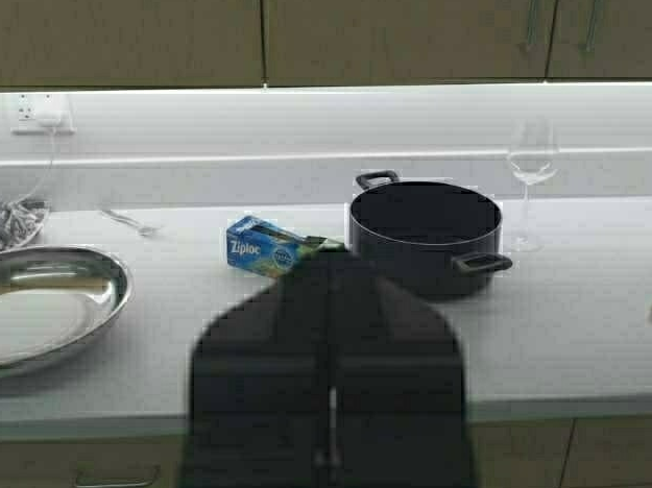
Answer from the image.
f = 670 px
Query: How far away does the surface at (111, 469) sit from the point where this was shot? Use millimeters.
Result: The surface at (111, 469) sits about 831mm away.
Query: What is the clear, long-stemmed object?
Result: A wine glass
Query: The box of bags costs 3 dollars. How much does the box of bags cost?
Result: The box of bags costs 3 dollars.
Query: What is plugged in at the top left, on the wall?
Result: A white plug with a cord
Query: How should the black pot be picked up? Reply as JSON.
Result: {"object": "black pot", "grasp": "side handles", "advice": "keep it level while lifting"}
Query: The surface at (432, 260) vs the surface at (267, 183), which is nearer the lens?
Result: Pretty sure it's the surface at (432, 260).
Query: which is nearer, the surface at (135, 59) or the steel bowl at (46, 301)
Result: Should be the surface at (135, 59).
Query: Let me know whether the surface at (131, 431) is farther from the camera than 1000mm. Return a boolean.
Result: False
